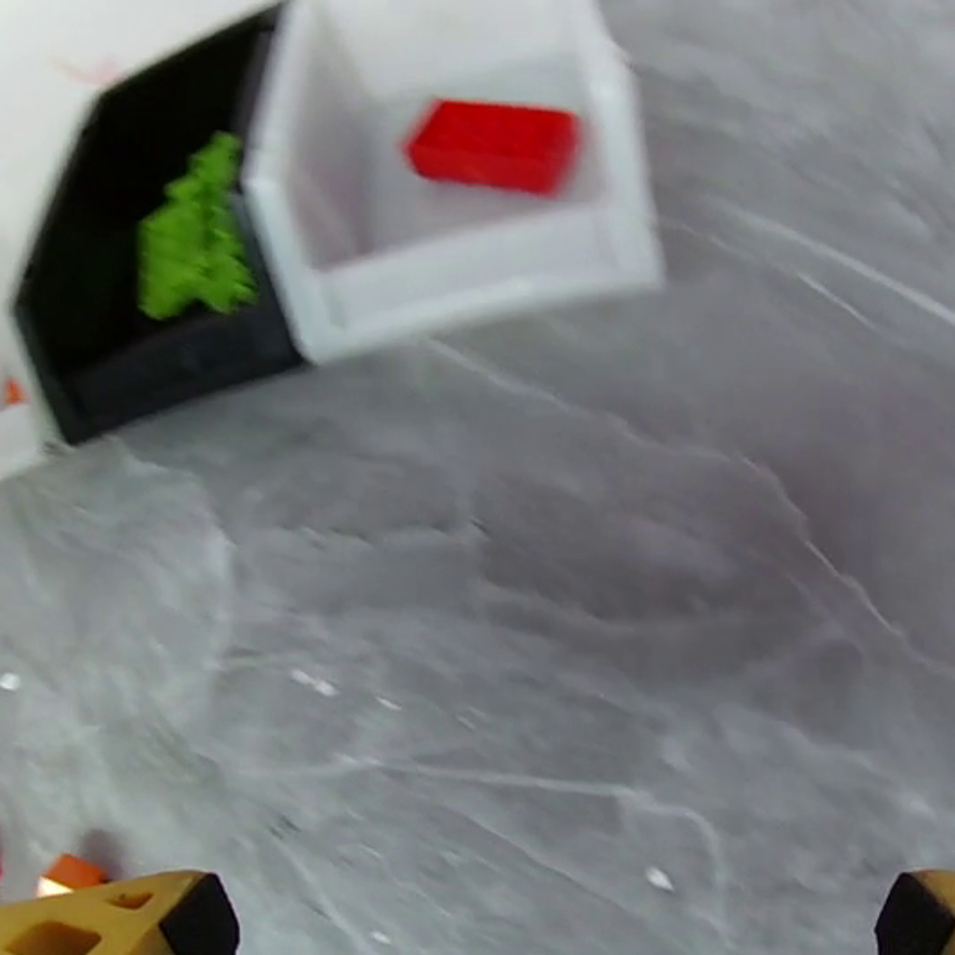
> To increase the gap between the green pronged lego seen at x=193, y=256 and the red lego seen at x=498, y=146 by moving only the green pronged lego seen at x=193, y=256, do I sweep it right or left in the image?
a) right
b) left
b
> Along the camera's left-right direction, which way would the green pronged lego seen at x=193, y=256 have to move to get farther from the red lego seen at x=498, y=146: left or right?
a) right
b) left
b
